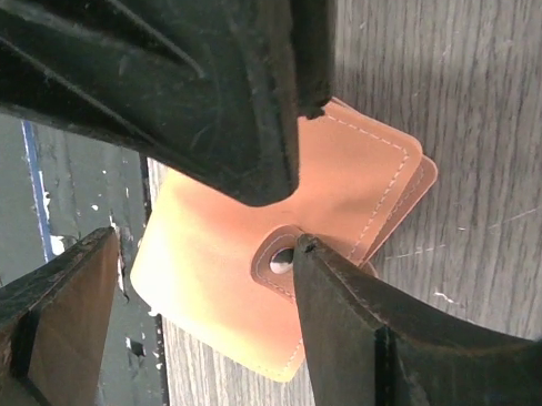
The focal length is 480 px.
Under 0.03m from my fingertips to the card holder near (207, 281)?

Yep.

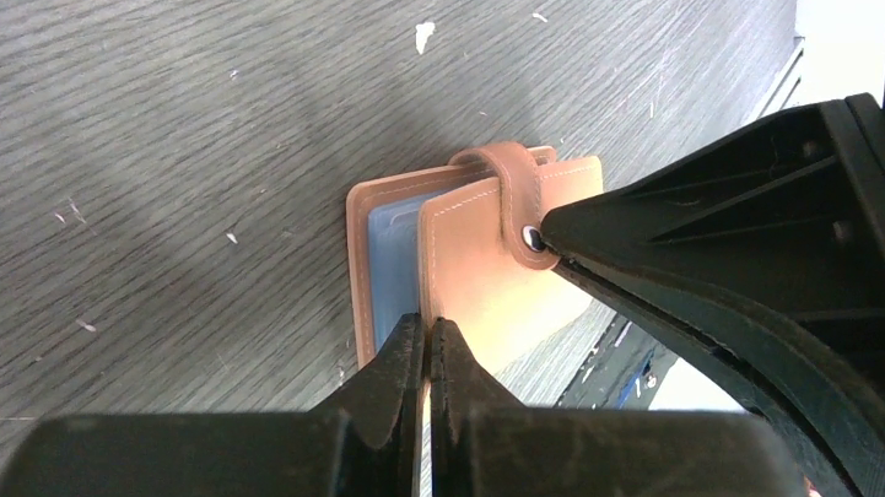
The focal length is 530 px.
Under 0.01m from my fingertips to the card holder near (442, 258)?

Nope.

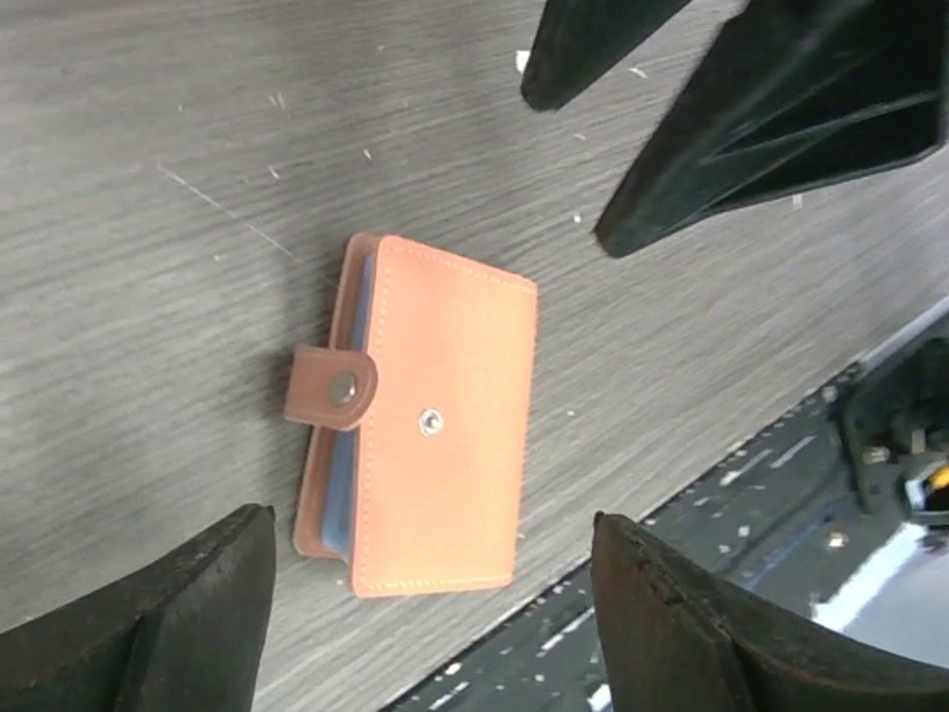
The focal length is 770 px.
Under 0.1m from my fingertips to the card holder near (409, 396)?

Yep.

